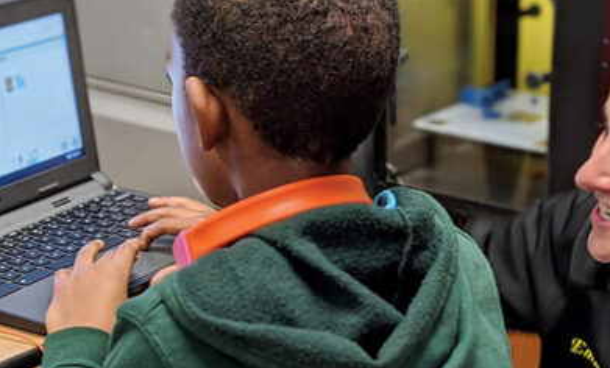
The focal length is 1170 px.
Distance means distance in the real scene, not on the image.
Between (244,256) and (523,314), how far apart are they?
0.66 meters

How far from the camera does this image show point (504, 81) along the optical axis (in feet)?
7.38

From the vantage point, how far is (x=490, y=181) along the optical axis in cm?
216

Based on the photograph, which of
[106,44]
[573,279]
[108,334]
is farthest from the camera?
[106,44]

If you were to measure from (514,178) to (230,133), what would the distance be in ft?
4.20

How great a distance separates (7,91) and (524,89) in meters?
1.12

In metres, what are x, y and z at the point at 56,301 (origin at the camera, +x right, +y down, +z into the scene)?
(-0.25, 0.12, 1.17)

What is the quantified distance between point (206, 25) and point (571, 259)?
0.66m

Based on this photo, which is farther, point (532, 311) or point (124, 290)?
point (532, 311)

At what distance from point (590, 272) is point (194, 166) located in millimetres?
572

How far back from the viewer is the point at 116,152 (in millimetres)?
1959

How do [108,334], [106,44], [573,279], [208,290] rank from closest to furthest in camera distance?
[208,290] < [108,334] < [573,279] < [106,44]

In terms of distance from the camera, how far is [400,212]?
0.92 meters

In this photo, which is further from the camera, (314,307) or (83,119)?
(83,119)

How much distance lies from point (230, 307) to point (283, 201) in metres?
0.11

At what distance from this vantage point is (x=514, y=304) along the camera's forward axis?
1.44 meters

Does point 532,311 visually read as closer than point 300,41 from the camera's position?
No

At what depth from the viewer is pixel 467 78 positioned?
2259 millimetres

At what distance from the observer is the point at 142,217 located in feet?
4.62

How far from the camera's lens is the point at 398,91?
2095 millimetres

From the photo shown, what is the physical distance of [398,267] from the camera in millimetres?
909

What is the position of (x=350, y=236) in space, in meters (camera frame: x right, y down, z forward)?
(0.03, 0.04, 0.89)

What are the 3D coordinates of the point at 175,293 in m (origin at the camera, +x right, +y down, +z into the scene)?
(-0.10, 0.08, 0.86)
